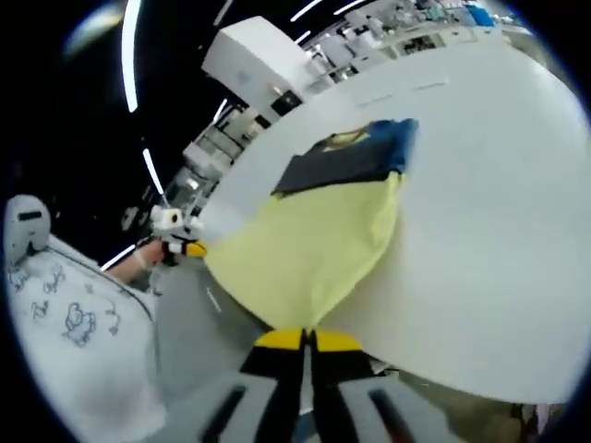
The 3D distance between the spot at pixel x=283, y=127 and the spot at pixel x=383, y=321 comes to 119.9 centimeters.
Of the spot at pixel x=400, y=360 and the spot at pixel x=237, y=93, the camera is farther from the spot at pixel x=237, y=93.
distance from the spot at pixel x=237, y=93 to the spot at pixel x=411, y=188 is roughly 359.7 centimeters
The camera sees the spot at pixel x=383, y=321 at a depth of 16.8 centimeters.
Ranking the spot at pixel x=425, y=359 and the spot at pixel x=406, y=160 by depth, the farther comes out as the spot at pixel x=406, y=160.
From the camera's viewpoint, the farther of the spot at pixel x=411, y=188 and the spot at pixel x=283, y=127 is the spot at pixel x=283, y=127.
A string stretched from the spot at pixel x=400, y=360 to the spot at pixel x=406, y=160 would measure 26.6 centimeters.
